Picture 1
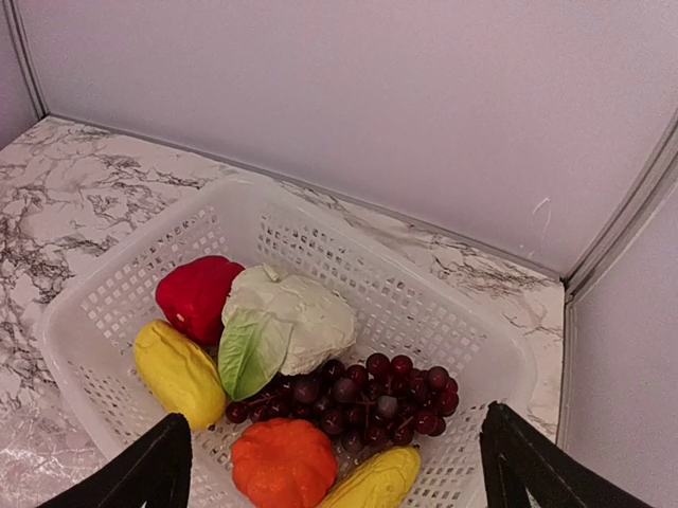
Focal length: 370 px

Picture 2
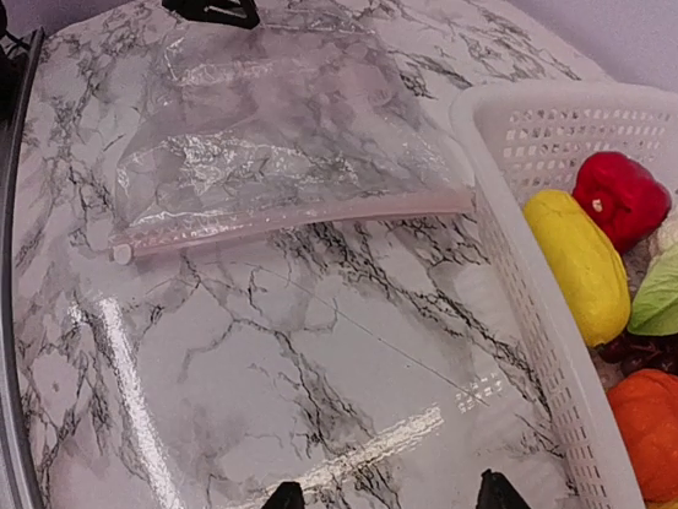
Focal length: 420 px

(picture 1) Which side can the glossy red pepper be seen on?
left
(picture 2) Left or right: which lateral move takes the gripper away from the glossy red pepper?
left
